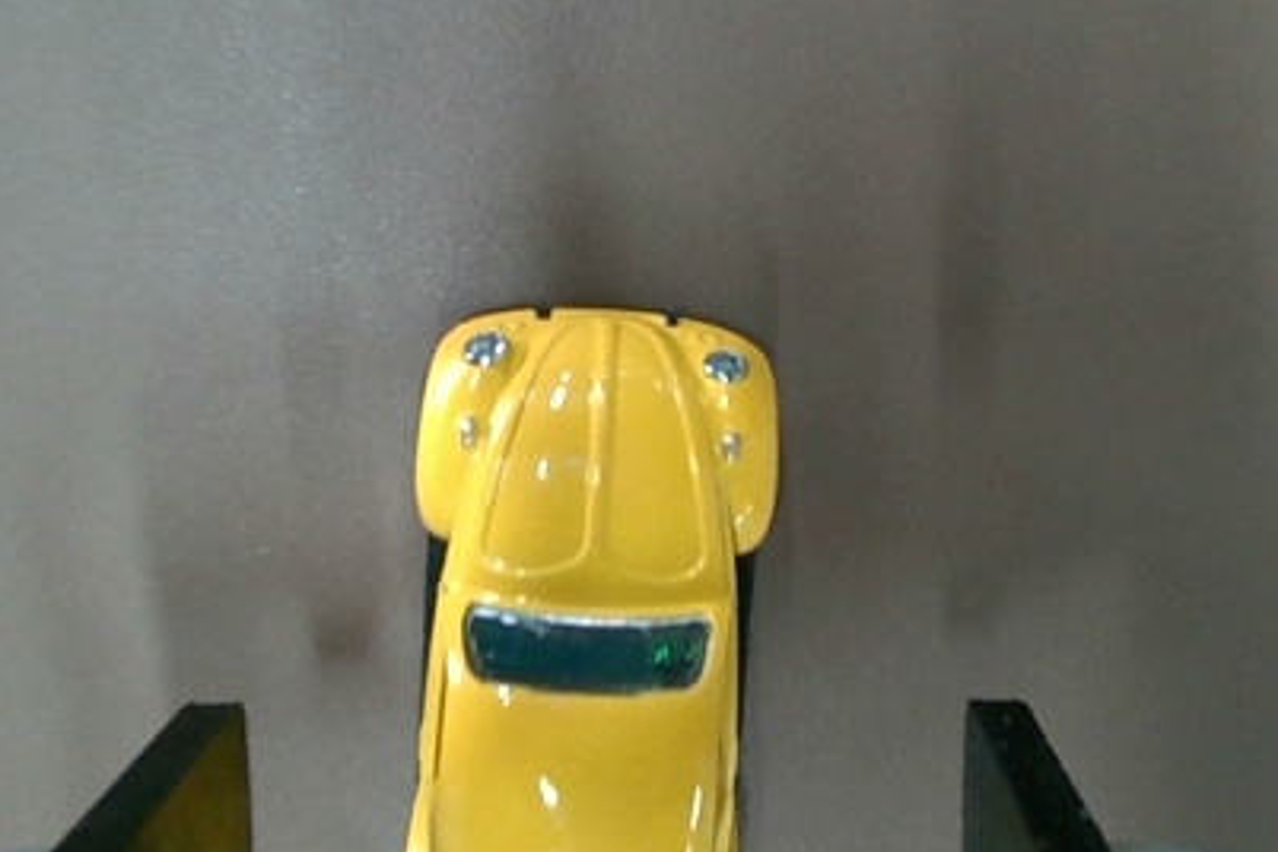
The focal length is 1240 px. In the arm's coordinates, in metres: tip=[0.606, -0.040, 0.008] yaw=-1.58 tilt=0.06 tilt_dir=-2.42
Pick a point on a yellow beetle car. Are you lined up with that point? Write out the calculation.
Yellow beetle car: at (596, 449)
Spot straight below the gripper: (609, 730)
Error right in the picture ≈ 0.000 m
Error up in the picture ≈ 0.040 m
Picture right, in the arm's axes = (cos(yaw), sin(yaw)) = (cos(-1.58), sin(-1.58)) = (-0.009, -1.000)
Picture up, in the arm's axes = (-sin(yaw), cos(yaw)) = (1.000, -0.009)
Move = error right × picture right + error up × picture up = 0.000 × (-0.009, -1.000) + 0.040 × (1.000, -0.009) = (0.040, 0.000) m
Target = tip + move = (0.606, -0.040) + (0.040, 0.000) = (0.646, -0.040) m
Distance to move = √(0.040² + 0.000²) = 0.040 m
Lined up (within 0.02 m)? 0.040 ≥ 0.02, so no
